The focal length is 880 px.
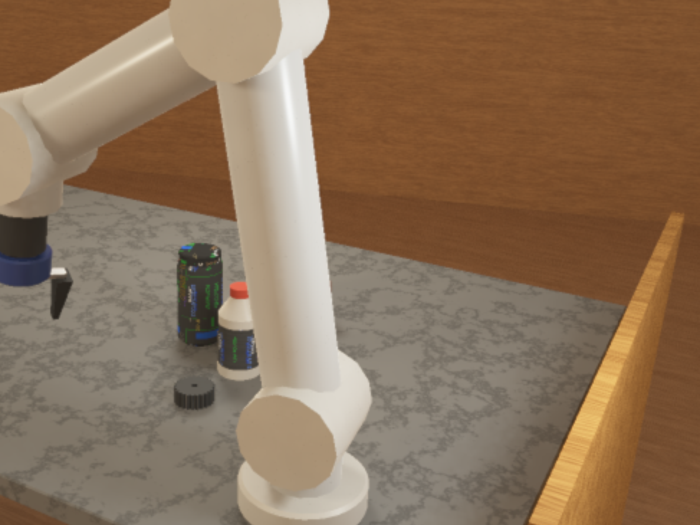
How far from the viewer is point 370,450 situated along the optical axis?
1.063 m

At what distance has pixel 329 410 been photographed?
0.863m

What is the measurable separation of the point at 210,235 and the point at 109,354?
20.84 inches

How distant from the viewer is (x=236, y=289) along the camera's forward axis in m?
1.171

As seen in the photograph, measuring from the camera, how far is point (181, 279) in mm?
1251

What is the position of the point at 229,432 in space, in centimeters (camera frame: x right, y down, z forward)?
(-15.0, 21.0, 107.9)

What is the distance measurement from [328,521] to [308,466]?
67mm

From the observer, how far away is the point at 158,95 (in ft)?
2.672

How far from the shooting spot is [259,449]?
2.896ft

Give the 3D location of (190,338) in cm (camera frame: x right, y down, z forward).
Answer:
(-23.5, 11.2, 127.7)

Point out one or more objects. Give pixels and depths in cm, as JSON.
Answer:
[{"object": "bottle", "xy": [237, 337], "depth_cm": 117.7}, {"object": "gear", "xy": [194, 393], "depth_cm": 111.9}, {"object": "jar", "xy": [199, 294], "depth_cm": 125.0}]

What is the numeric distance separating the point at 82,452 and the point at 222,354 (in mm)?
247

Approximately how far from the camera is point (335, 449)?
2.798 feet

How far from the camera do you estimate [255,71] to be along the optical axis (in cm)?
74.9

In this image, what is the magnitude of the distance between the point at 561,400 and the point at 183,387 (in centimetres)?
50.9

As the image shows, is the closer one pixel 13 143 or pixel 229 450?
pixel 13 143
